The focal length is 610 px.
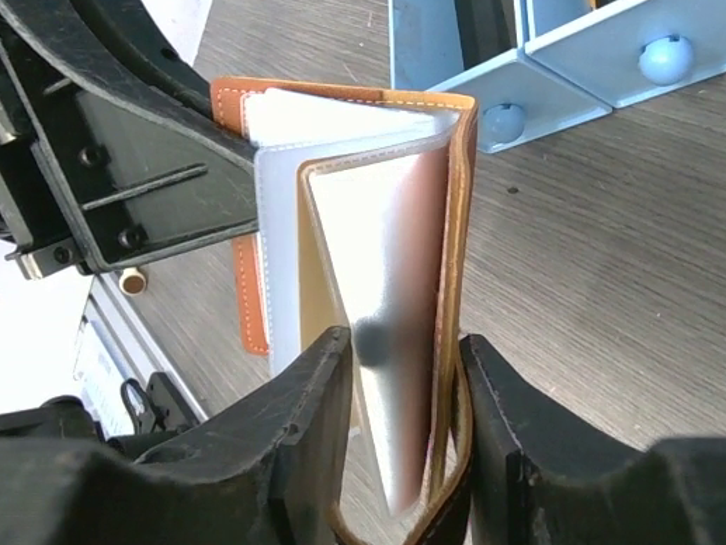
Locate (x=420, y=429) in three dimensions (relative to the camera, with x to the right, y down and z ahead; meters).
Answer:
(0.014, 0.038, 0.145)

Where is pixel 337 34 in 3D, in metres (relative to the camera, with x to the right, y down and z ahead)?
(-0.017, -0.170, 0.435)

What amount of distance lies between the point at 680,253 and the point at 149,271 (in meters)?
0.517

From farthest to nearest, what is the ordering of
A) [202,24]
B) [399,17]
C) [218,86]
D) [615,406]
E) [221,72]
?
1. [202,24]
2. [221,72]
3. [399,17]
4. [615,406]
5. [218,86]

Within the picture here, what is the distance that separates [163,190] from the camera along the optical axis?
0.204m

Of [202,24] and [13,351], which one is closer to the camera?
[202,24]

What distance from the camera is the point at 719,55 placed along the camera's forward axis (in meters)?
0.227

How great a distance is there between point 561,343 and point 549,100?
113 millimetres

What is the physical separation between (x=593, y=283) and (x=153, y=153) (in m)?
0.193

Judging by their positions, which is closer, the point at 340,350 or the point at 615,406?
the point at 340,350

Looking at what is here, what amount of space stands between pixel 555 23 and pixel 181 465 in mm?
229

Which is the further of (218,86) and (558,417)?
(218,86)

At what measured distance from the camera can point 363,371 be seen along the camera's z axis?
0.147 metres

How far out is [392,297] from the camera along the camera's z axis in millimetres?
141

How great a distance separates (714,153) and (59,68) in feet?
0.794

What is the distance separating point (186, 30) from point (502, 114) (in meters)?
0.461

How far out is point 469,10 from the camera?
0.313m

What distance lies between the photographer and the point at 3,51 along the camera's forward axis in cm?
19.6

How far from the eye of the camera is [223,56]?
556 millimetres

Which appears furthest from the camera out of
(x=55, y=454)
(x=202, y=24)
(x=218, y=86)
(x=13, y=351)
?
(x=13, y=351)

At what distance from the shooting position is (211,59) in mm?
574

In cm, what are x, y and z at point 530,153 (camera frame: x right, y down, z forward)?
(8.6, -6.1, 30.6)

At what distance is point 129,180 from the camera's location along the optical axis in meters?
0.209
